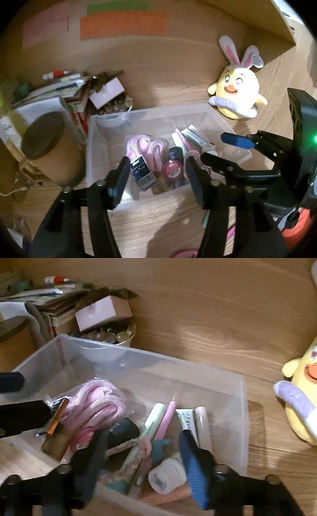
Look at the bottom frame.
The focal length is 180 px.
Input: Camera-to-light wood-grain desk located at (203, 336) range? Answer in a sentence.
Output: From the look of it, the light wood-grain desk located at (203, 336) is 12.2 inches from the camera.
Input: Camera-to-wooden back panel located at (232, 269) range? Answer in a sentence.
Output: From the look of it, the wooden back panel located at (232, 269) is 8.7 inches from the camera.
Input: Camera-to-pixel (232, 343) range? Answer in a sentence.
Output: From the look of it, pixel (232, 343) is 11.8 inches from the camera.
Input: Camera-to-pixel (236, 339) range? Answer in a sentence.
Output: From the look of it, pixel (236, 339) is 11.5 inches from the camera.
Input: Camera-to-pixel (148, 403) range? Answer in a sentence.
Output: From the look of it, pixel (148, 403) is 9.9 inches from the camera.
Input: Camera-to-pixel (244, 268) range? Answer in a sentence.
Output: From the look of it, pixel (244, 268) is 8.4 inches from the camera.
Input: What is the depth value of pixel (117, 309)? Answer in a sentence.
Output: Pixel (117, 309) lies at roughly 10.1 inches from the camera.
